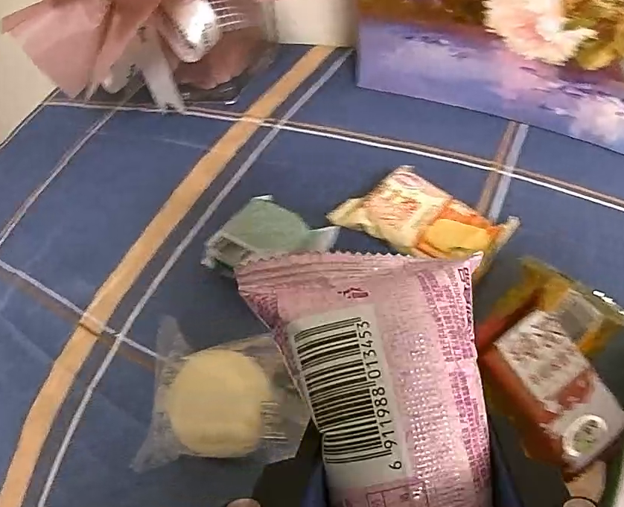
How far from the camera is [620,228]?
272 millimetres

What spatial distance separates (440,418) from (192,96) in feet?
1.453

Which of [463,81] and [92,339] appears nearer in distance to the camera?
[92,339]

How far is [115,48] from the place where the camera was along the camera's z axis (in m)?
0.325

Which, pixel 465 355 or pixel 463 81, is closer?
pixel 465 355

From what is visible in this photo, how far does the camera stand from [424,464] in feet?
0.288

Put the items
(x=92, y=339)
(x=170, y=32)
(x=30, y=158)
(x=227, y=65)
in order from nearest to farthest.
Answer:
(x=92, y=339)
(x=170, y=32)
(x=227, y=65)
(x=30, y=158)

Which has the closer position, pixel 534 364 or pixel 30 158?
pixel 534 364

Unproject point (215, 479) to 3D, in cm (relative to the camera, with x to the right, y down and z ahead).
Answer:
(-5.7, 12.0, 22.4)

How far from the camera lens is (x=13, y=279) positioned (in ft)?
1.172

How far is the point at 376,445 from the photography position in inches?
3.57

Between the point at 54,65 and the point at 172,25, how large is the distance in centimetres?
11.3

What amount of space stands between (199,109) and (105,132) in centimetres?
11.8

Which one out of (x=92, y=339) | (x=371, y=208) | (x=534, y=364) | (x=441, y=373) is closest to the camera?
(x=441, y=373)

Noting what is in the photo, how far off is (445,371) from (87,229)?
1.193 ft

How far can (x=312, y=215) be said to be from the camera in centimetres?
32.7

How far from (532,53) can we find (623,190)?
0.438ft

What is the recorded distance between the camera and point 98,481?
0.234 meters

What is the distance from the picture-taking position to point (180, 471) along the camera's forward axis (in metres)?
0.230

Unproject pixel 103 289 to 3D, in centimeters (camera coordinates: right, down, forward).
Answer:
(-16.2, 2.3, 32.4)

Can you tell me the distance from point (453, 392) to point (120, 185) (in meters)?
0.383

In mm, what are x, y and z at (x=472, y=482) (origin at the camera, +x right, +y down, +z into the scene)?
(34, 50, 86)

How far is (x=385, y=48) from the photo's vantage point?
38.0 centimetres
